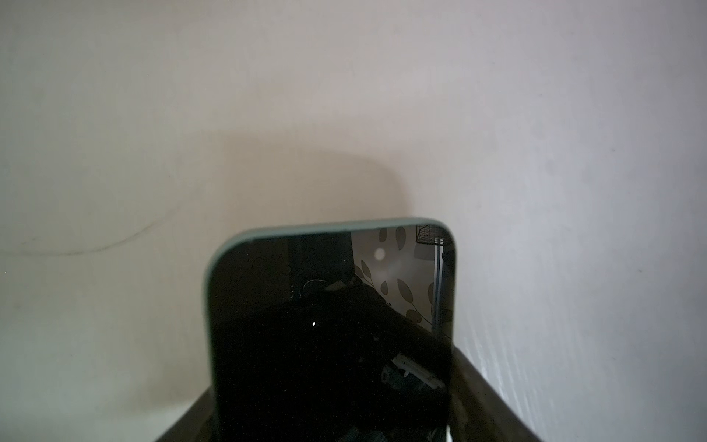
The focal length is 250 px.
Q1. Along the viewing direction, how far away is the spot at pixel [502, 191]? Roughly is fine.
A1. approx. 0.10 m

Q2. What's the camera depth reading for the spot at pixel [86, 21]? Roughly is fine.
A2. approx. 0.09 m

Q3. How far would I have to move to get from the spot at pixel [214, 84] to the spot at pixel [86, 21] in a straight line? Roughly is fine.
A3. approx. 0.05 m

Q4. How far from the spot at pixel [580, 300] is the spot at pixel [502, 191]? Roughly is fine.
A4. approx. 0.05 m

Q5. camera to the spot at pixel [130, 35] distance pls
Roughly is fine.
A5. approx. 0.09 m

Q6. Tell me how far into the scene the spot at pixel [214, 84] sits, measured from the camera. Roughly is fine.
A6. approx. 0.09 m

Q7. What is the depth value of the spot at pixel [268, 99]? Roughly is fine.
A7. approx. 0.09 m

